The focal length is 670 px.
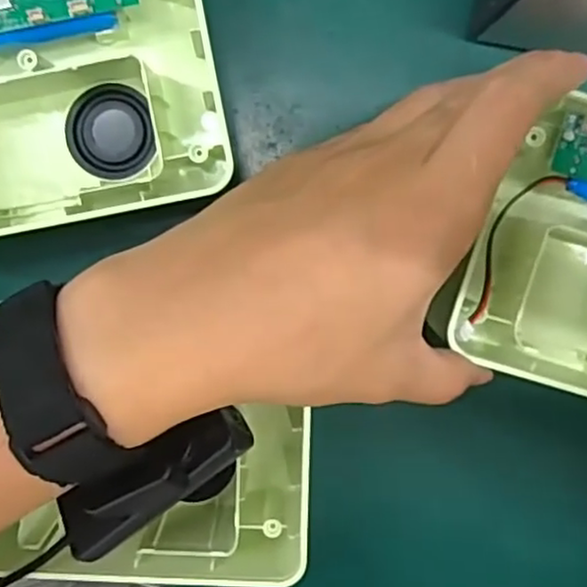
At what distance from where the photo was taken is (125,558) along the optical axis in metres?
0.264

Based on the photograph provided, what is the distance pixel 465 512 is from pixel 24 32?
0.290 meters

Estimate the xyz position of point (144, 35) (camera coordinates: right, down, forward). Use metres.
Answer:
(-0.063, -0.110, 0.277)

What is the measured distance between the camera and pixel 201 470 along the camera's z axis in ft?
0.752

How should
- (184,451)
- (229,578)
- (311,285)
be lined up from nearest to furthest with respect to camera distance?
(311,285) < (184,451) < (229,578)

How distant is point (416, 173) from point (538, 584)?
22.3cm

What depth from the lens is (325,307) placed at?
0.196 metres

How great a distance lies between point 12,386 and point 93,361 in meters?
0.025

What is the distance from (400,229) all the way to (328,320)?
0.034 metres

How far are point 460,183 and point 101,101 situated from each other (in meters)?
0.160

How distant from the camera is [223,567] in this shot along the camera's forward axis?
0.890 feet

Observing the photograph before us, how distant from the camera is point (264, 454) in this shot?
308 mm

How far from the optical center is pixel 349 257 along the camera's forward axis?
19.7cm

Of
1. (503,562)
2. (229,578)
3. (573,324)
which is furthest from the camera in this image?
(503,562)

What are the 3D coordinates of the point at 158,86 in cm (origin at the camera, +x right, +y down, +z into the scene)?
(-5.8, -8.8, 28.0)

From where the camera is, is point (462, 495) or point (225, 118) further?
point (462, 495)

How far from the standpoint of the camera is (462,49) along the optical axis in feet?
0.933

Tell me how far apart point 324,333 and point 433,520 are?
174 mm

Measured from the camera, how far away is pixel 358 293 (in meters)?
0.197

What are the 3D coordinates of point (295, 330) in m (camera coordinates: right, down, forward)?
(0.001, 0.010, 0.195)

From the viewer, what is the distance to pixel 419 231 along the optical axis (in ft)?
0.644

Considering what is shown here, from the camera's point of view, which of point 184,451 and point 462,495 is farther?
point 462,495

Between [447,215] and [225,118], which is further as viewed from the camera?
[225,118]
